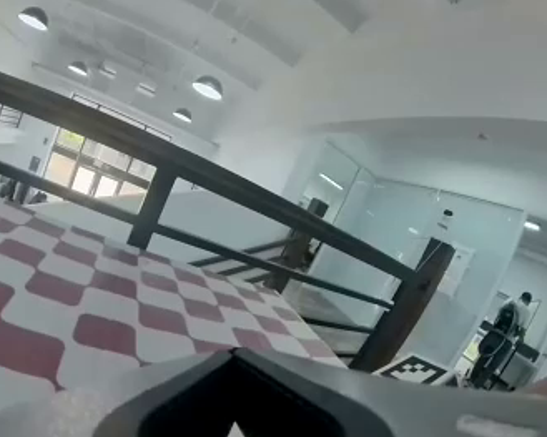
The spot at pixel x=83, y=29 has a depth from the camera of 4.25 m.
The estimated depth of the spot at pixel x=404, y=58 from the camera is 2.34 m.
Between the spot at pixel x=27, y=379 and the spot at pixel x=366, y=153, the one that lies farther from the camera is the spot at pixel x=366, y=153.
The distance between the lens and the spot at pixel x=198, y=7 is 3.62 m.
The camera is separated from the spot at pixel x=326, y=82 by 3.44 m.
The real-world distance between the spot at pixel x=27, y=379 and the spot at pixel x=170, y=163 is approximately 0.62 m.
